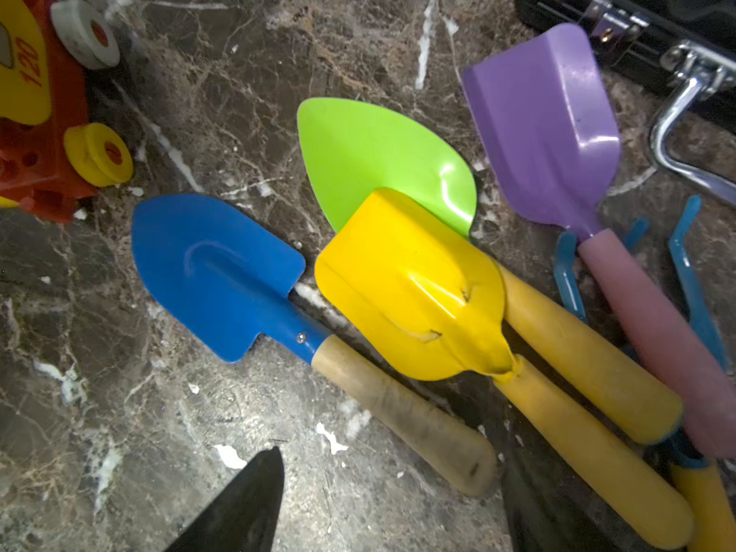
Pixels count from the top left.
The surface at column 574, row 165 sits 162 mm from the camera.
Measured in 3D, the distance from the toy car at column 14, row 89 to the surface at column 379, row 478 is 225 mm.
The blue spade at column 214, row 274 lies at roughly 167 mm from the camera.
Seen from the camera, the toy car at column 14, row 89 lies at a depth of 143 mm.
